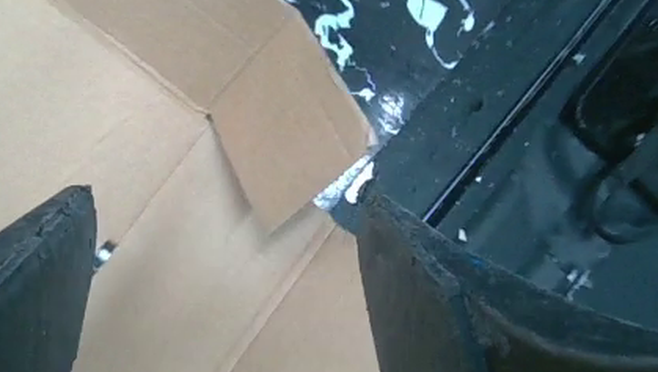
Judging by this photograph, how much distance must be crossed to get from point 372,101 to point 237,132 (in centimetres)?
6.2

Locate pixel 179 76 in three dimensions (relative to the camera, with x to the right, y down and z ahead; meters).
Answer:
(-0.059, -0.043, 0.261)

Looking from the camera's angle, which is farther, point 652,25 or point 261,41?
point 652,25

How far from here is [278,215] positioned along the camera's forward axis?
0.25 metres

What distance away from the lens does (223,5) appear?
0.25 m

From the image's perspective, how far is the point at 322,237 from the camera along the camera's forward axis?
0.921 ft

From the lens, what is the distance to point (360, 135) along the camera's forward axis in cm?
22.7

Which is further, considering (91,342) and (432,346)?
(91,342)

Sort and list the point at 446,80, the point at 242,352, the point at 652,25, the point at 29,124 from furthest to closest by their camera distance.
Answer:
the point at 652,25
the point at 446,80
the point at 242,352
the point at 29,124

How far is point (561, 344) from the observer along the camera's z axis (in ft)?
0.24

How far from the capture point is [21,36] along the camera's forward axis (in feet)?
0.81

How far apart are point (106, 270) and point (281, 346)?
0.07 metres

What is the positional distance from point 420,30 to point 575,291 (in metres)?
0.13

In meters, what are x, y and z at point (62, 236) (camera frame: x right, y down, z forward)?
(-0.047, 0.009, 0.115)

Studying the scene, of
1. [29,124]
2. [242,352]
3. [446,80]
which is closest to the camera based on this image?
[29,124]

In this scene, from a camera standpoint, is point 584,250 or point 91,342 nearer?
point 91,342

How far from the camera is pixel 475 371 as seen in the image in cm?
8.2

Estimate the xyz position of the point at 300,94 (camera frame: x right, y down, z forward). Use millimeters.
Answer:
(-11, -33, 242)

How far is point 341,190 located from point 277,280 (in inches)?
1.77

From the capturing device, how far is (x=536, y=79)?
1.018 ft

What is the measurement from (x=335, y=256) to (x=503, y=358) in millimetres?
209

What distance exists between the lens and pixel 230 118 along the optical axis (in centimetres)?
26.2
